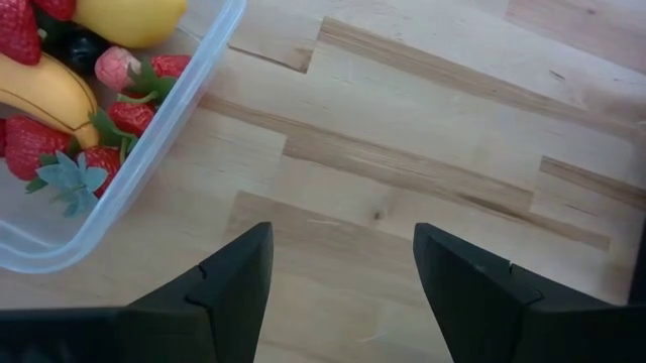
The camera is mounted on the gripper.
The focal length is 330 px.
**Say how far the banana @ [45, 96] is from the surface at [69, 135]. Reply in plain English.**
Approximately 22 millimeters.

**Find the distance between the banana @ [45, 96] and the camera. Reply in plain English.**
About 171 millimeters from the camera.

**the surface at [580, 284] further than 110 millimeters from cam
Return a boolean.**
True

